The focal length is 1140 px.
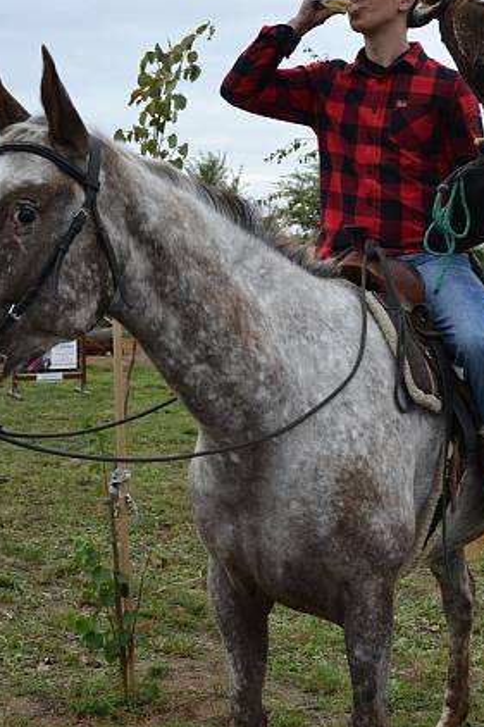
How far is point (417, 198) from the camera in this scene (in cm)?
419

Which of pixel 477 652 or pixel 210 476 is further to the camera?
pixel 477 652

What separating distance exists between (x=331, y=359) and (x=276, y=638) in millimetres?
3538

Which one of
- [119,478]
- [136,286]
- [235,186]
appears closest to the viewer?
[136,286]

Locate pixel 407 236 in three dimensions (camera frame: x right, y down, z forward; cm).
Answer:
(61, -47, 424)

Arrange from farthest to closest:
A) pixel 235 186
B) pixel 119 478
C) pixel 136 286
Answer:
pixel 119 478 > pixel 235 186 > pixel 136 286

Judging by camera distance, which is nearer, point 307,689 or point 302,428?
point 302,428

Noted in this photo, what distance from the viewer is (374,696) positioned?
3.73m

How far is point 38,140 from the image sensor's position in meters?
3.19

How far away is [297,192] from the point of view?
28.1m

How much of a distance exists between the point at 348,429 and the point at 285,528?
0.37 m

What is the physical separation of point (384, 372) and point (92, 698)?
2.89m

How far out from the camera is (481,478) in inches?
178

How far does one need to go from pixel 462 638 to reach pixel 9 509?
5.59 meters

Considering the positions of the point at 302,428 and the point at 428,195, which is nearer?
the point at 302,428

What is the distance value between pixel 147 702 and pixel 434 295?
2.87 meters

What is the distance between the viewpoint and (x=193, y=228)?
348 cm

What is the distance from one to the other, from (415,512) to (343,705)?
7.12 feet

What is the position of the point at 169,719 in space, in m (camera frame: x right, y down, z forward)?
(-0.36, 1.78, 5.63)

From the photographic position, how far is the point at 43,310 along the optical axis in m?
3.17

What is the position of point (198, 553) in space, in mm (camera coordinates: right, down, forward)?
(-333, 1473, 8760)

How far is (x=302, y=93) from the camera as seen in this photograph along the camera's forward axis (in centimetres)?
429

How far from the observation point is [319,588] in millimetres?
3636
